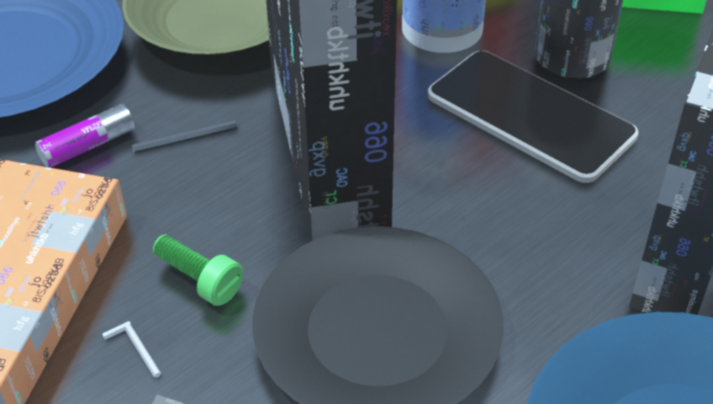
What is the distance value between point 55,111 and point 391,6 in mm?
341

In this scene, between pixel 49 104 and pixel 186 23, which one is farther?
pixel 186 23

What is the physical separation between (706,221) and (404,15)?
1.153ft

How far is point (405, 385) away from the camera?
63.7cm

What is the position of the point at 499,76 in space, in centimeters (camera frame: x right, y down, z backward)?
(11.2, -9.8, -83.7)

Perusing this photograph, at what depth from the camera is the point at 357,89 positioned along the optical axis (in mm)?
634

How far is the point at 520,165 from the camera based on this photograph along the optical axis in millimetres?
778

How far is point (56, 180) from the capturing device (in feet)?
2.36

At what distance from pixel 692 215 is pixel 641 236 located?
0.12 metres

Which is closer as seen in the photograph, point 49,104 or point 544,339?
point 544,339

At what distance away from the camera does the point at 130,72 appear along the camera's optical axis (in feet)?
2.81

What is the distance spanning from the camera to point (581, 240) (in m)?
0.73

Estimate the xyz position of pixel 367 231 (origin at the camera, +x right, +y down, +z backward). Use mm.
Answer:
(8, 20, -714)

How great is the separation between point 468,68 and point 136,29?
0.27m

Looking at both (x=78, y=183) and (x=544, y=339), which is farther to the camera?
(x=78, y=183)

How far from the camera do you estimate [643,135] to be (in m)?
0.80

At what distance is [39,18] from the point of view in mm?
903
